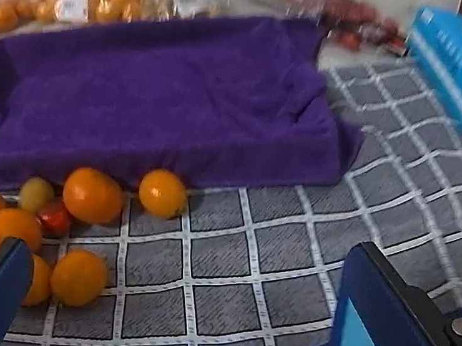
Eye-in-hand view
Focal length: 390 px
If every pixel's y were replaced by height minus y, which side would the red cherry tomato at (54, 215) land on, right or left? left
After turning this image 90 degrees to the right, is the red cherry tomato at (54, 215) in the top or bottom half? top
